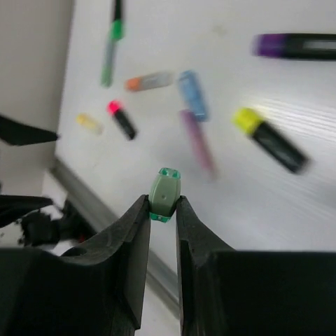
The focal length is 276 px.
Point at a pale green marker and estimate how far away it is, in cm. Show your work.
Pixel: (166, 192)
Edge pixels: (155, 219), (173, 169)
Size in pixels = √((173 − 155)² + (219 − 169)²) = 53 px
Physical size ≈ 2.8 cm
Depth = focal length × physical size ÷ size in pixels = 276 × 2.8 ÷ 53 = 14.6 cm
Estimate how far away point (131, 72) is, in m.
0.548
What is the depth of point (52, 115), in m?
0.867
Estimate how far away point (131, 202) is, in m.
0.556
